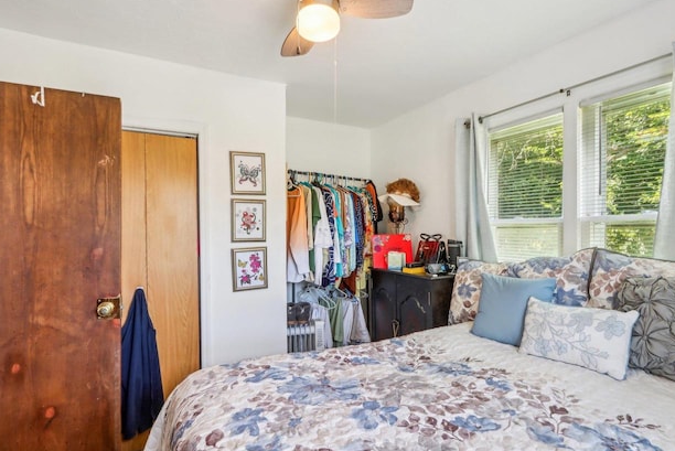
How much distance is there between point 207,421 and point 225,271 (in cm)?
149

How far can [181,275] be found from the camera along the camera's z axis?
7.77ft

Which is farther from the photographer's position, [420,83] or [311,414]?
[420,83]

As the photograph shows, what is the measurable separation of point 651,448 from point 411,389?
65 cm

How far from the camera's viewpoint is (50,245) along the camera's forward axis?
1.54 m

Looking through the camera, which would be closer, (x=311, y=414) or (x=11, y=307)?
(x=311, y=414)

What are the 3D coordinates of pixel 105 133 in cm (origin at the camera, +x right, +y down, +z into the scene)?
(-107, -42, 164)

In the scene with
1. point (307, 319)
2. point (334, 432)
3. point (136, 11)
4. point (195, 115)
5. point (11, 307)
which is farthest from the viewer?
point (307, 319)

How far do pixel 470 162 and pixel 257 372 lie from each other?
6.94 feet

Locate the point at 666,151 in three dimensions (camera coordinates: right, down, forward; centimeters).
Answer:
(156, -35, 170)

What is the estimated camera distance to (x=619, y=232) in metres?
1.97

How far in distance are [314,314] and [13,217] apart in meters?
2.12

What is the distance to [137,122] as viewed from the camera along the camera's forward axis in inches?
87.3

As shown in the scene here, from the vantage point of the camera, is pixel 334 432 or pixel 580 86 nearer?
pixel 334 432

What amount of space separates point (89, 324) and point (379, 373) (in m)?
1.31

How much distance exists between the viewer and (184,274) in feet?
7.80

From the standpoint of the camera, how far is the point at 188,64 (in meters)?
2.38

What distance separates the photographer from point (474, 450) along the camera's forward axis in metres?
0.93

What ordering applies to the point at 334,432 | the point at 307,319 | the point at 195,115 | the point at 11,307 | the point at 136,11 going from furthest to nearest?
the point at 307,319 → the point at 195,115 → the point at 136,11 → the point at 11,307 → the point at 334,432

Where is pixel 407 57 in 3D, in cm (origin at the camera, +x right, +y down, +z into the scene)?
(45, -108, 230)

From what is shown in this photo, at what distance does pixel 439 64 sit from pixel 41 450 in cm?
300

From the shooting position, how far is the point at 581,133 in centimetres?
213

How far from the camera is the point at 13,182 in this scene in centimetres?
149
